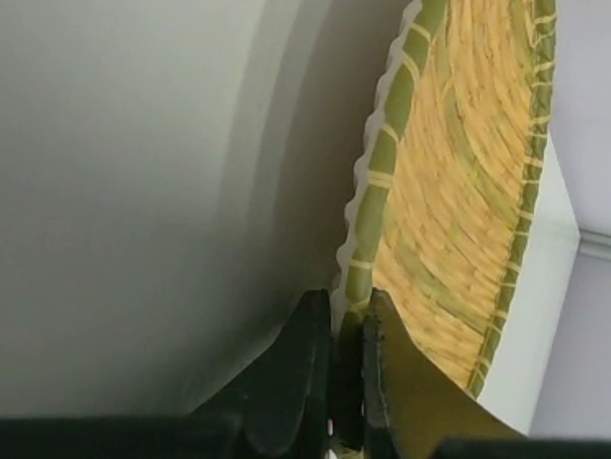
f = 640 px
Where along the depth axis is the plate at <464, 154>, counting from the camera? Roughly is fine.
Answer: Approximately 207 millimeters.
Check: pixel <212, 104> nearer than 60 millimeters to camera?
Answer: No.
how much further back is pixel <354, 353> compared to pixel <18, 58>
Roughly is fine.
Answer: Approximately 29 millimeters.
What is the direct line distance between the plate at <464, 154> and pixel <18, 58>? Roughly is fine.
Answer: Approximately 159 millimeters.
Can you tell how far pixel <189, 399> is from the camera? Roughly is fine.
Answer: Approximately 118 millimeters.
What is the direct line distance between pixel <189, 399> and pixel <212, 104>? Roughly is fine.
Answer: Approximately 53 millimeters.
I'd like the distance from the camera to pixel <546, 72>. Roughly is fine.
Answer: Approximately 241 millimeters.
